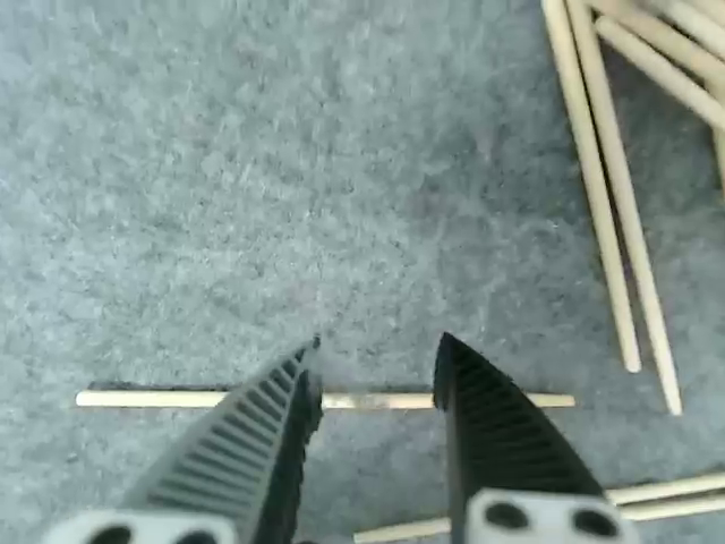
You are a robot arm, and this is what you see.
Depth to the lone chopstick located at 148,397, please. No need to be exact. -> roughly 20 cm
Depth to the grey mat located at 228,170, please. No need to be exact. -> roughly 17 cm
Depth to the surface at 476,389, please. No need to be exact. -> roughly 11 cm
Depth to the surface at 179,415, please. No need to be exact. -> roughly 21 cm
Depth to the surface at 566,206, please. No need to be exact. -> roughly 18 cm
